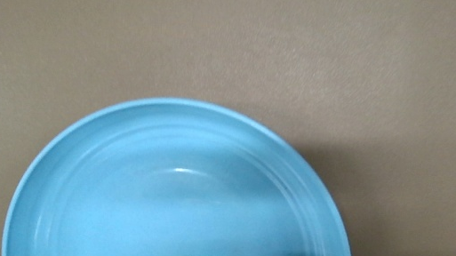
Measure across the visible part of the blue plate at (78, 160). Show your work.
Real size: about 19.3 cm
Edges: (3, 240), (348, 240)
Size in the image = 348 - 3 = 345 px
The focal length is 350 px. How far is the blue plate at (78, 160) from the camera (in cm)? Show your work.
Distance = focal length * real size / size in the image = 350 * 19.3 / 345 = 19.6 cm
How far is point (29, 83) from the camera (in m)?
0.21
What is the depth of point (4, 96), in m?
0.21
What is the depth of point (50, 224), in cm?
21.0
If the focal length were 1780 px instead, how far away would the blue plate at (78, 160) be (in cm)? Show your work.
Distance = focal length * real size / size in the image = 1780 * 19.3 / 345 = 99.6 cm
